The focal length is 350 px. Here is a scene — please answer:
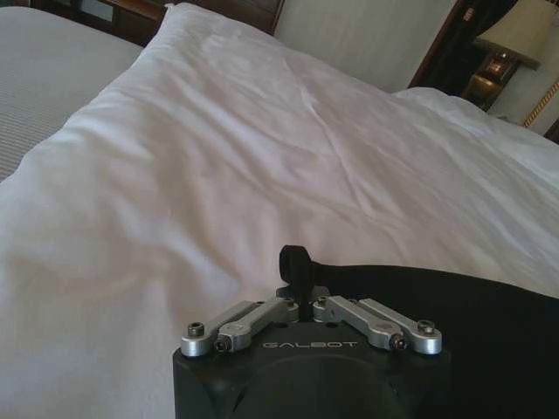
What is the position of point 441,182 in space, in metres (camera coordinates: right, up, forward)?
(0.272, 0.053, 0.585)

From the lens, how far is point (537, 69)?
7.338ft

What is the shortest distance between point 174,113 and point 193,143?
0.072m

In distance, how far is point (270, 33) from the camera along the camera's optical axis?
267.3cm

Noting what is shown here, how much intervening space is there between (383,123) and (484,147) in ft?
1.527

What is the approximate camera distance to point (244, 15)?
2.572 meters

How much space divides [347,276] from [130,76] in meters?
0.388

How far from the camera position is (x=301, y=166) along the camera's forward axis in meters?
0.401

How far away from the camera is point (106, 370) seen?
0.465ft

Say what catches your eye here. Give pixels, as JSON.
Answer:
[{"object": "black fabric", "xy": [489, 332]}]

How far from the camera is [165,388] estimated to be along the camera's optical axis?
147 millimetres

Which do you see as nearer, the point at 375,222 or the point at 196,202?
the point at 196,202

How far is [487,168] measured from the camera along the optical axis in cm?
79.5

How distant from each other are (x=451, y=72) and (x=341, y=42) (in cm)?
110.3

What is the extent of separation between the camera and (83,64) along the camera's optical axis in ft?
2.896

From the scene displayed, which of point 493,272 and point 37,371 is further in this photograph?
point 493,272

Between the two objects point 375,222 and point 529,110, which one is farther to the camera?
point 529,110

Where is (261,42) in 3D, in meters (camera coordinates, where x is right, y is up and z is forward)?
(-0.066, 0.558, 1.112)
